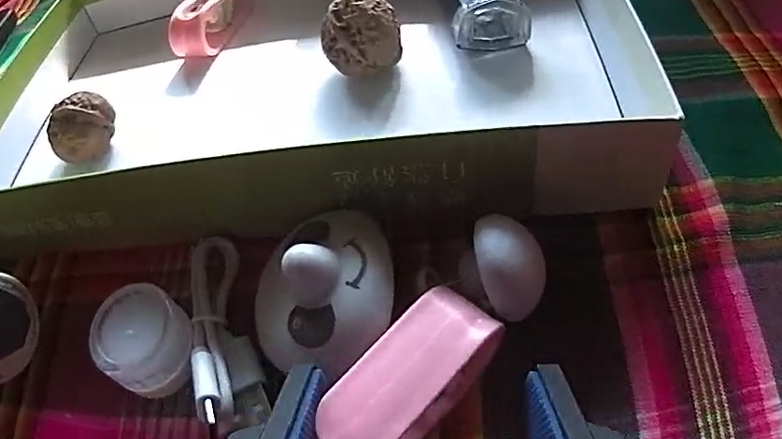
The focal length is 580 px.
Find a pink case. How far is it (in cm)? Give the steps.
Pixel: (411, 387)
Edge pixels: (365, 353), (439, 422)
Apparent span = sqrt((439 - 365)^2 + (422 - 353)^2) = 101 px
Real span: about 2.1 cm
Depth = focal length * real span / apparent span = 580 * 2.1 / 101 = 12.1 cm
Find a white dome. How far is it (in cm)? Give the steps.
Pixel: (506, 263)
Edge pixels: (498, 214), (524, 319)
Apparent span = sqrt((524 - 498)^2 + (319 - 214)^2) = 108 px
Real span: about 2.5 cm
Depth = focal length * real span / apparent span = 580 * 2.5 / 108 = 13.4 cm
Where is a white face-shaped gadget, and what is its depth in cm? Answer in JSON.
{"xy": [327, 301], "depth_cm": 12.7}
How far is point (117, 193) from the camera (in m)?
0.143
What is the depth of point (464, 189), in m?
0.144
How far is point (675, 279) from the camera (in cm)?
14.2
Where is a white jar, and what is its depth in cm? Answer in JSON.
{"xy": [142, 340], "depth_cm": 13.0}
